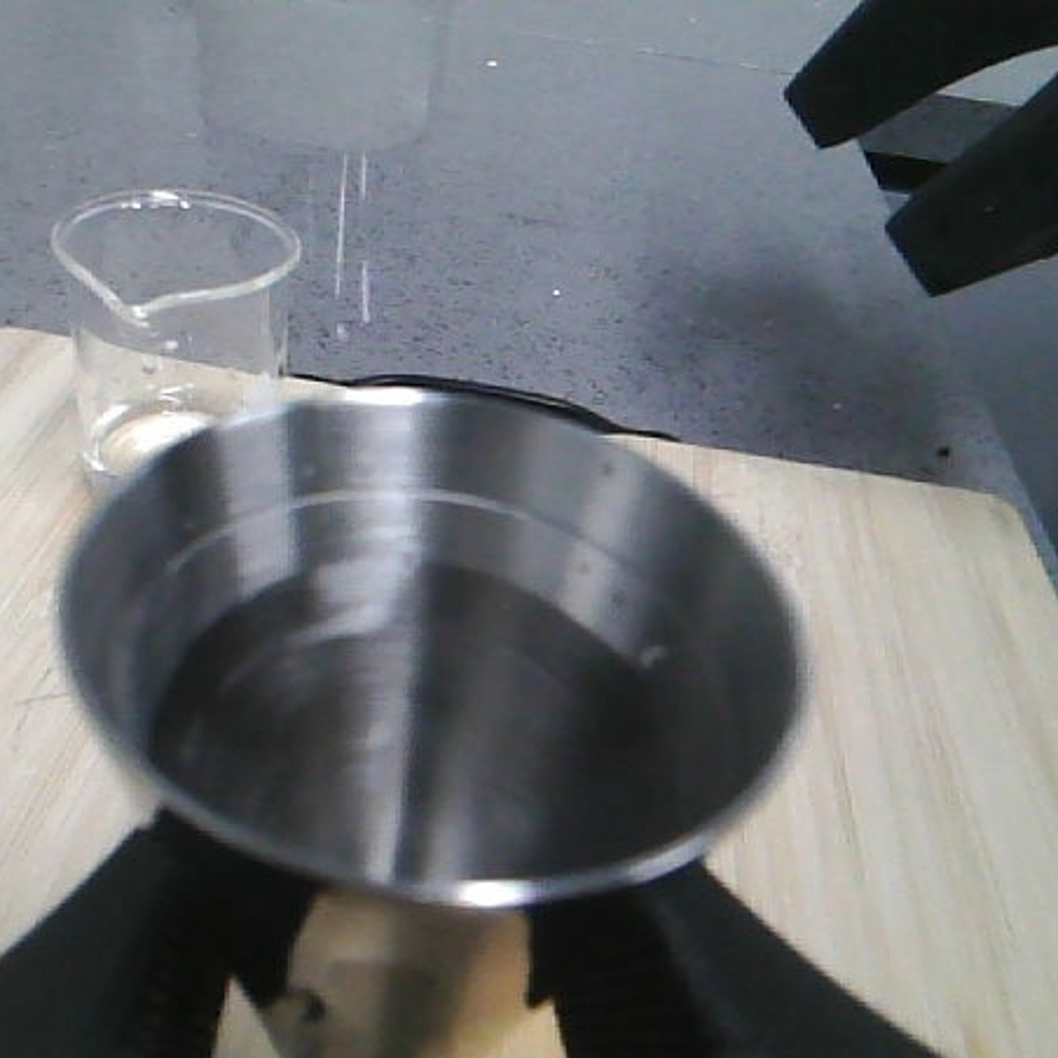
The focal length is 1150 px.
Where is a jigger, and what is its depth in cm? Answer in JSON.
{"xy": [452, 672], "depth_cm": 10.6}
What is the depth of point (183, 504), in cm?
9.1
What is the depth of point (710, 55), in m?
0.69
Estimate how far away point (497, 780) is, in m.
0.11
